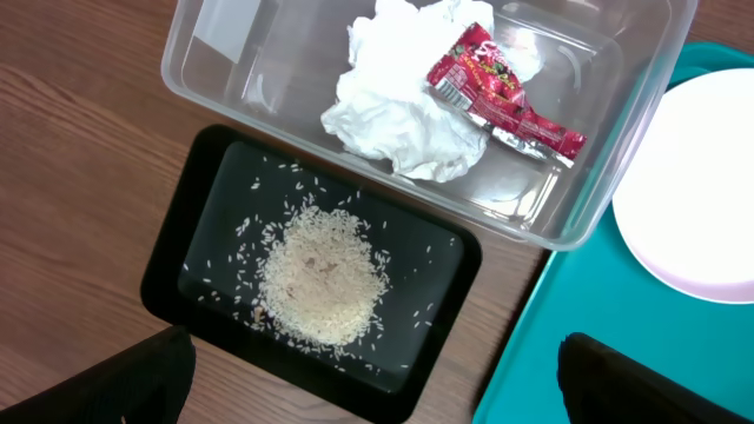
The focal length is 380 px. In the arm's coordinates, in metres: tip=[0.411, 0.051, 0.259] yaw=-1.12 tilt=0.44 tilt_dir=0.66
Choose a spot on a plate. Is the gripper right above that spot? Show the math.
Plate: at (685, 194)
Where the gripper would land: (404, 243)
Offset right in the image ≈ 0.239 m
Offset up in the image ≈ 0.048 m
Image right, in the arm's axes = (cos(yaw), sin(yaw)) = (cos(-1.12), sin(-1.12)) = (0.436, -0.900)
Image up, in the arm's axes = (-sin(yaw), cos(yaw)) = (0.900, 0.436)
Move = offset right × image right + offset up × image up = 0.239 × (0.436, -0.900) + 0.048 × (0.900, 0.436) = (0.147, -0.194) m
Goal = tip + move = (0.411, 0.051) + (0.147, -0.194) = (0.558, -0.143) m
Length of the move = √(0.147² + (-0.194)²) = 0.243 m
Lined up (within 0.02 m)? 0.243 ≥ 0.02, so no
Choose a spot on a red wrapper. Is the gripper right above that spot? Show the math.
Red wrapper: at (473, 77)
Where the gripper would land: (404, 243)
Offset right in the image ≈ 0.055 m
Offset up in the image ≈ 0.142 m
Image right, in the arm's axes = (cos(yaw), sin(yaw)) = (cos(-1.12), sin(-1.12)) = (0.436, -0.900)
Image up, in the arm's axes = (-sin(yaw), cos(yaw)) = (0.900, 0.436)
Move = offset right × image right + offset up × image up = 0.055 × (0.436, -0.900) + 0.142 × (0.900, 0.436) = (0.152, 0.012) m
Goal = tip + move = (0.411, 0.051) + (0.152, 0.012) = (0.563, 0.063) m
Length of the move = √(0.152² + 0.012²) = 0.152 m
Lined up (within 0.02 m)? 0.152 ≥ 0.02, so no
